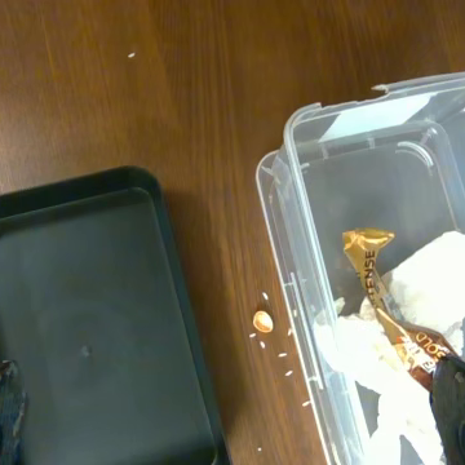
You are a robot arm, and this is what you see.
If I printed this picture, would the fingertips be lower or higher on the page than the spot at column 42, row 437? higher
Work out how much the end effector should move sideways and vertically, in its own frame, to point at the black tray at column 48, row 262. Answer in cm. left 15.5 centimetres / down 10.5 centimetres
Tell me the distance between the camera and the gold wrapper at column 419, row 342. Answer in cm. 33.6 centimetres
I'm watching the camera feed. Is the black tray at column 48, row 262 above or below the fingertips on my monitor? above
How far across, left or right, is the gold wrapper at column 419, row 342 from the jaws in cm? right 15.0 centimetres
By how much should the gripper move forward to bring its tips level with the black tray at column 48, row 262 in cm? 23.4 centimetres
